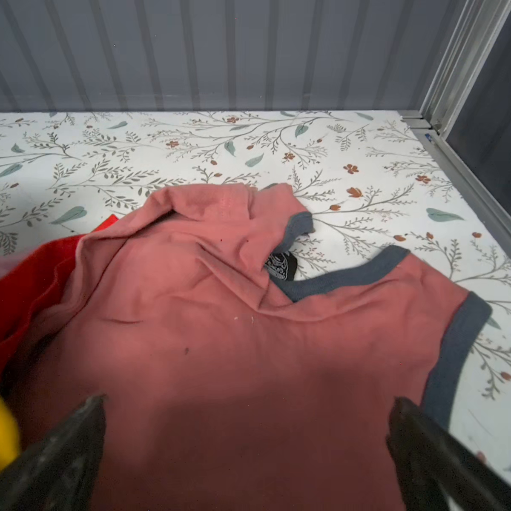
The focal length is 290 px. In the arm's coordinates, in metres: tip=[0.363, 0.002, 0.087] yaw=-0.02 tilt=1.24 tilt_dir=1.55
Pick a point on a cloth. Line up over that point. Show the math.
Cloth: pixel (250, 378)
Going straight down, the gripper lands at: (244, 447)
Error right in the image ~ 0.003 m
Error up in the image ~ 0.029 m
Image right, in the arm's axes = (cos(yaw), sin(yaw)) = (cos(-0.02), sin(-0.02)) = (1.000, -0.020)
Image up, in the arm's axes = (-sin(yaw), cos(yaw)) = (0.020, 1.000)
Move = error right * image right + error up * image up = 0.003 * (1.000, -0.020) + 0.029 * (0.020, 1.000) = (0.004, 0.029) m
Goal = tip + move = (0.363, 0.002) + (0.004, 0.029) = (0.367, 0.031) m
Distance to move = sqrt(0.004**2 + 0.029**2) = 0.029 m
Lined up already (within 0.02 m)? 0.029 >= 0.02, so no
